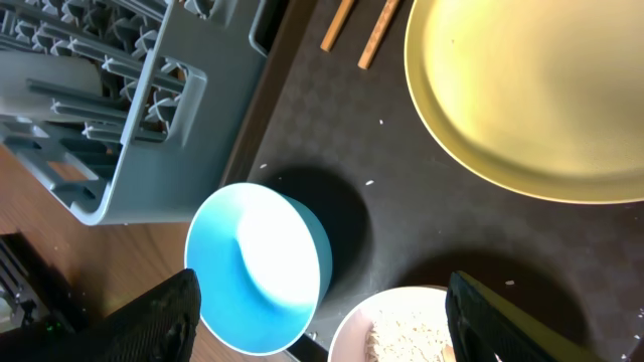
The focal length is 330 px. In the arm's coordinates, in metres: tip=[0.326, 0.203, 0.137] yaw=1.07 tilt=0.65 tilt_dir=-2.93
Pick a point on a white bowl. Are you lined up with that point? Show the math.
White bowl: pixel (354, 314)
Going straight down, the gripper lands at: (412, 240)
Gap right in the image ~ -0.027 m
Gap up in the image ~ -0.041 m
Image right, in the arm's axes = (cos(yaw), sin(yaw)) = (cos(1.07), sin(1.07)) = (0.480, 0.877)
Image up, in the arm's axes = (-sin(yaw), cos(yaw)) = (-0.877, 0.480)
Move = gap right * image right + gap up * image up = -0.027 * (0.480, 0.877) + (-0.041) * (-0.877, 0.480) = (0.023, -0.043) m
Goal = tip + move = (0.326, 0.203) + (0.023, -0.043) = (0.349, 0.160) m
Distance to move = sqrt(0.023**2 + (-0.043)**2) = 0.049 m
Lined up (within 0.02 m)? 0.049 >= 0.02, so no
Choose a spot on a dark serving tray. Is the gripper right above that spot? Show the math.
Dark serving tray: pixel (331, 131)
Going straight down, the gripper lands at: (412, 240)
Gap right in the image ~ -0.061 m
Gap up in the image ~ 0.080 m
Image right, in the arm's axes = (cos(yaw), sin(yaw)) = (cos(1.07), sin(1.07)) = (0.480, 0.877)
Image up, in the arm's axes = (-sin(yaw), cos(yaw)) = (-0.877, 0.480)
Move = gap right * image right + gap up * image up = -0.061 * (0.480, 0.877) + 0.080 * (-0.877, 0.480) = (-0.099, -0.015) m
Goal = tip + move = (0.326, 0.203) + (-0.099, -0.015) = (0.227, 0.188) m
Distance to move = sqrt((-0.099)**2 + (-0.015)**2) = 0.100 m
Lined up (within 0.02 m)? 0.100 >= 0.02, so no
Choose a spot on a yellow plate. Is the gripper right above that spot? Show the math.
Yellow plate: pixel (533, 91)
Going straight down, the gripper lands at: (412, 240)
Gap right in the image ~ 0.071 m
Gap up in the image ~ 0.093 m
Image right, in the arm's axes = (cos(yaw), sin(yaw)) = (cos(1.07), sin(1.07)) = (0.480, 0.877)
Image up, in the arm's axes = (-sin(yaw), cos(yaw)) = (-0.877, 0.480)
Move = gap right * image right + gap up * image up = 0.071 * (0.480, 0.877) + 0.093 * (-0.877, 0.480) = (-0.047, 0.107) m
Goal = tip + move = (0.326, 0.203) + (-0.047, 0.107) = (0.279, 0.310) m
Distance to move = sqrt((-0.047)**2 + 0.107**2) = 0.117 m
Lined up (within 0.02 m)? 0.117 >= 0.02, so no
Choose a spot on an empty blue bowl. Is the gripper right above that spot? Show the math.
Empty blue bowl: pixel (262, 266)
Going straight down, the gripper lands at: (412, 240)
Gap right in the image ~ -0.125 m
Gap up in the image ~ -0.031 m
Image right, in the arm's axes = (cos(yaw), sin(yaw)) = (cos(1.07), sin(1.07)) = (0.480, 0.877)
Image up, in the arm's axes = (-sin(yaw), cos(yaw)) = (-0.877, 0.480)
Move = gap right * image right + gap up * image up = -0.125 * (0.480, 0.877) + (-0.031) * (-0.877, 0.480) = (-0.033, -0.125) m
Goal = tip + move = (0.326, 0.203) + (-0.033, -0.125) = (0.293, 0.078) m
Distance to move = sqrt((-0.033)**2 + (-0.125)**2) = 0.129 m
Lined up (within 0.02 m)? 0.129 >= 0.02, so no
